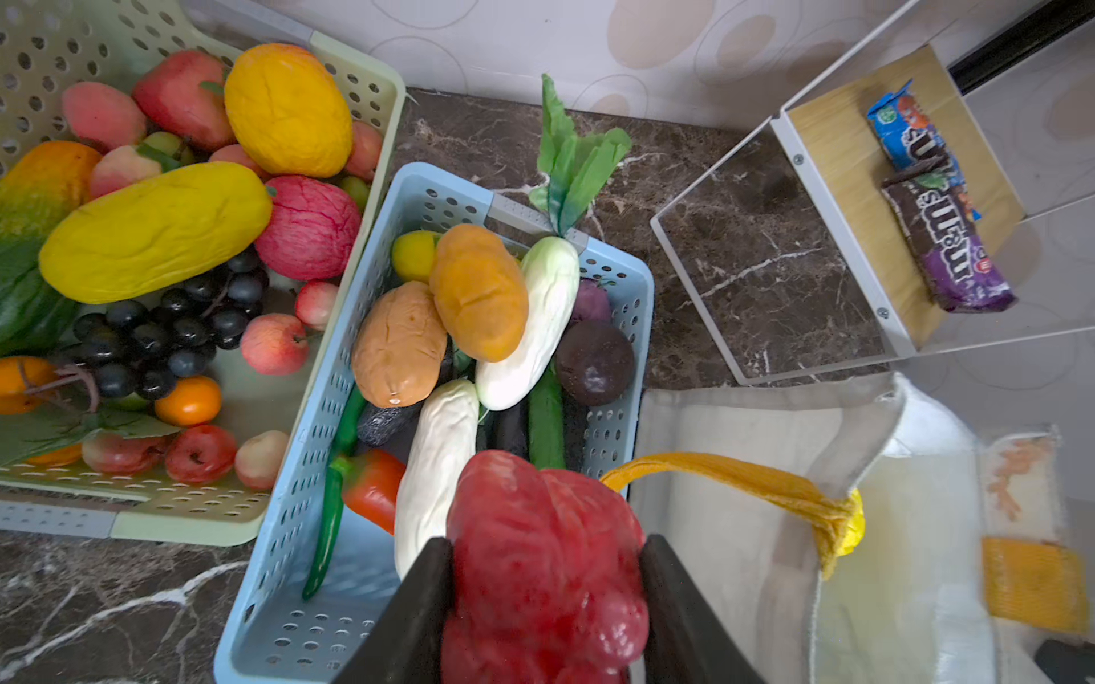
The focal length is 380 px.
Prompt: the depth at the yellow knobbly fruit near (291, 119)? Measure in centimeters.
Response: 24 cm from the camera.

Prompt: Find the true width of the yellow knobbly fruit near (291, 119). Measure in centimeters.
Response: My estimate is 7 cm.

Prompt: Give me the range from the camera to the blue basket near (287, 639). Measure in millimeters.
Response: The depth is 217 mm.

